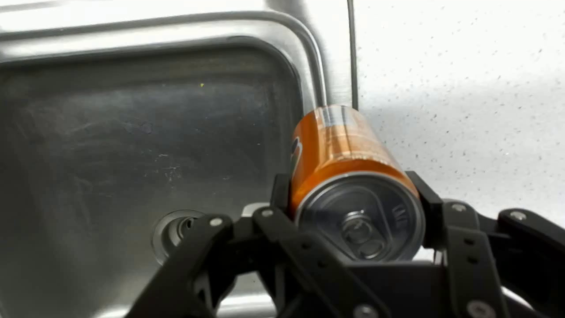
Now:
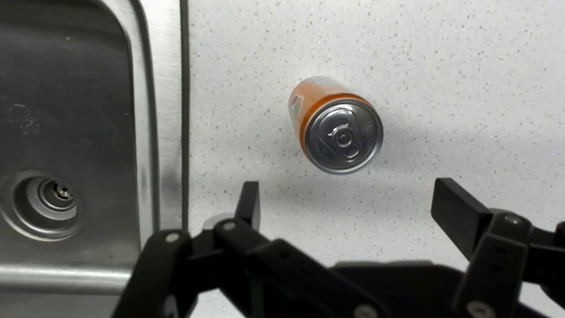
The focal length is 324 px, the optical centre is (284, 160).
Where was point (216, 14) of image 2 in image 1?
[382, 32]
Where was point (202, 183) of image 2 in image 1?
hidden
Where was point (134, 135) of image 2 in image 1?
hidden
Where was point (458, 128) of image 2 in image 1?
out of view
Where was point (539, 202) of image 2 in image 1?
out of view
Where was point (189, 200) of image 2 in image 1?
hidden
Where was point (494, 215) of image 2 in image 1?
on the gripper
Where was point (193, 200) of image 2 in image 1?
hidden
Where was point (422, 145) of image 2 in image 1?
out of view
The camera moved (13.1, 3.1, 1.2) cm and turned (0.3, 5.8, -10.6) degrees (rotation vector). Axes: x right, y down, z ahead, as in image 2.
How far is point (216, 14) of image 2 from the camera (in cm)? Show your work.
Same point in image 1: (382, 32)
Lens distortion: small
Corrected for the turn = (382, 32) rotated by (-0.3, -5.8, 10.6) degrees = (368, 54)
Parallax in x = 368 - 216 = 152 px
Pixels from centre = 368 - 284 = 84 px
Depth = (focal length · move right - pixels from centre · move ahead) / parallax = (324 · 13.1 - 84 · 1.2) / 152 = (4244.4 - 100.8) / 152 = 4143.6 / 152 = 27.3 cm
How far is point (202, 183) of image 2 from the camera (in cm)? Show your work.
Same point in image 1: hidden, so can't triangulate
Estimated depth ≈ 32.8 cm
